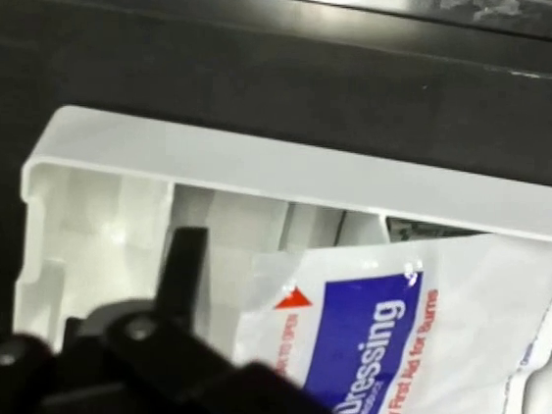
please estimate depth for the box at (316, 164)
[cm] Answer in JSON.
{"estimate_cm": 23.9}
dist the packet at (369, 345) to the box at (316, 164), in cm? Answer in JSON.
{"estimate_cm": 6.1}
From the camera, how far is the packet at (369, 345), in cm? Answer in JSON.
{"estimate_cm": 22.8}
